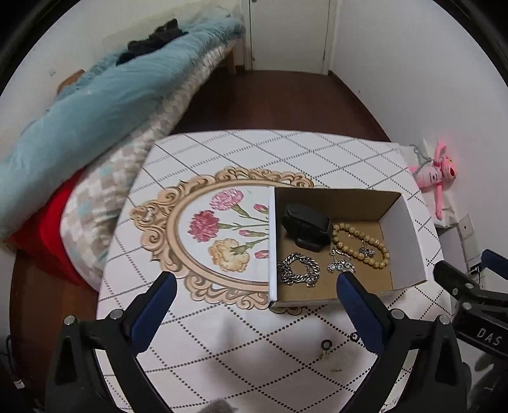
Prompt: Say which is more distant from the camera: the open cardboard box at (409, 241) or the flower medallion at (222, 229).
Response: The flower medallion

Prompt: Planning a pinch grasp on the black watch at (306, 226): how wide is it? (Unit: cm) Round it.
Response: About 6 centimetres

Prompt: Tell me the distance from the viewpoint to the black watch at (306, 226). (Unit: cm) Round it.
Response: About 21 centimetres

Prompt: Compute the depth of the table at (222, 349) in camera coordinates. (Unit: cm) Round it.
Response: About 18 centimetres

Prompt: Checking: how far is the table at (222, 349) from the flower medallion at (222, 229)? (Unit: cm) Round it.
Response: About 16 centimetres

